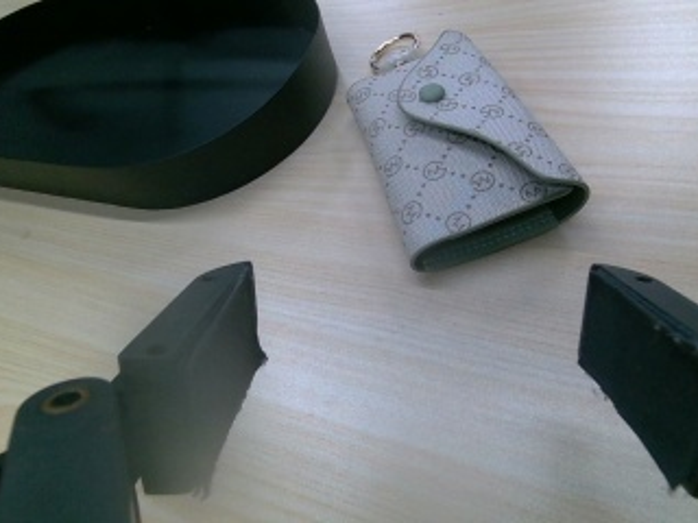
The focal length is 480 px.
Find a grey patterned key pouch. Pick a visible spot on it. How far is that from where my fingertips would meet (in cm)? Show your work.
Where the fingertips would meet: pixel (414, 288), depth ≈ 11.2 cm
Grey patterned key pouch: pixel (465, 147), depth ≈ 17.5 cm
Forward = object depth - fingertip depth = 17.5 - 11.2 = 6.3 cm
Right of the fingertips ≈ 2.4 cm
Down from the fingertips ≈ -4.9 cm
Straight-line distance = sqrt(forward^2 + right^2 + down^2) = sqrt(6.3^2 + 2.4^2 + (-4.9)^2) = 8.3 cm
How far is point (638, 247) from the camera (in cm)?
16.2
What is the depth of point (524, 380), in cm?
14.6
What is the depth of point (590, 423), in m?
0.135
